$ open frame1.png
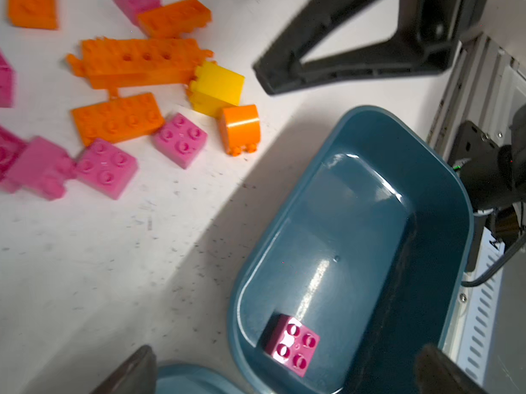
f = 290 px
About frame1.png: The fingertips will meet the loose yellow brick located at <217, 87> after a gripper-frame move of 5.8cm to the left, 5.3cm up and 20.9cm forward.
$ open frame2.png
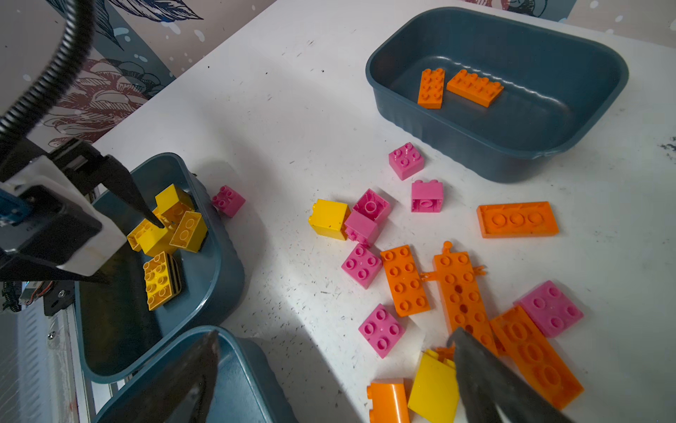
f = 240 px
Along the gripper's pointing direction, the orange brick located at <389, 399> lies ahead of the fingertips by 4.4cm.
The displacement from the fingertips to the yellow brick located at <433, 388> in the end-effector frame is 7.6cm to the right, 11.3cm down and 4.3cm forward.
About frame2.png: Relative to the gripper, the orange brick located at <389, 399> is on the right.
